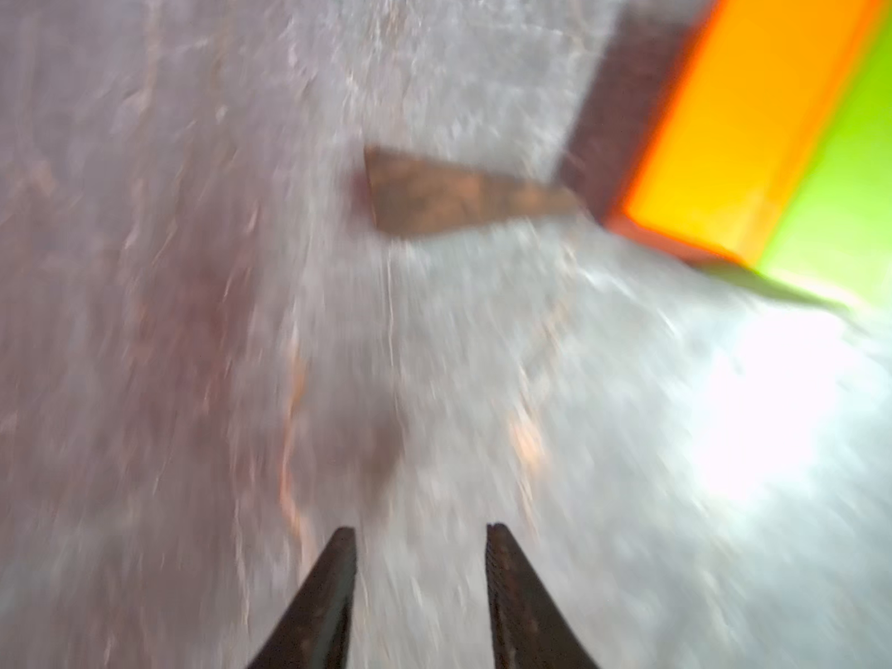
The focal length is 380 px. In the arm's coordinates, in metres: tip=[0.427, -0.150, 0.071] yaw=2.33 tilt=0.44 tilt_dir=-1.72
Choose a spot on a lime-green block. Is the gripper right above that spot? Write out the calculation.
Lime-green block: at (850, 203)
Spot straight below the gripper: (461, 447)
Gap right in the picture ≈ 0.096 m
Gap up in the picture ≈ 0.078 m
Picture right, in the arm's axes = (cos(yaw), sin(yaw)) = (cos(2.33), sin(2.33)) = (-0.688, 0.725)
Picture up, in the arm's axes = (-sin(yaw), cos(yaw)) = (-0.725, -0.688)
Move = gap right · picture right + gap up · picture up = 0.096 · (-0.688, 0.725) + 0.078 · (-0.725, -0.688) = (-0.123, 0.016) m
Goal = tip + move = (0.427, -0.150) + (-0.123, 0.016) = (0.304, -0.134) m
Length of the move = √((-0.123)² + 0.016²) = 0.124 m
Lined up (within 0.02 m)? 0.124 ≥ 0.02, so no
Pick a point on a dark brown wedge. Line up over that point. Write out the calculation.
Dark brown wedge: at (430, 196)
Spot straight below the gripper: (461, 447)
Gap right in the picture ≈ -0.004 m
Gap up in the picture ≈ 0.085 m
Picture right, in the arm's axes = (cos(yaw), sin(yaw)) = (cos(2.33), sin(2.33)) = (-0.688, 0.725)
Picture up, in the arm's axes = (-sin(yaw), cos(yaw)) = (-0.725, -0.688)
Move = gap right · picture right + gap up · picture up = -0.004 · (-0.688, 0.725) + 0.085 · (-0.725, -0.688) = (-0.059, -0.061) m
Goal = tip + move = (0.427, -0.150) + (-0.059, -0.061) = (0.368, -0.211) m
Length of the move = √((-0.059)² + (-0.061)²) = 0.085 m
Lined up already (within 0.02 m)? 0.085 ≥ 0.02, so no
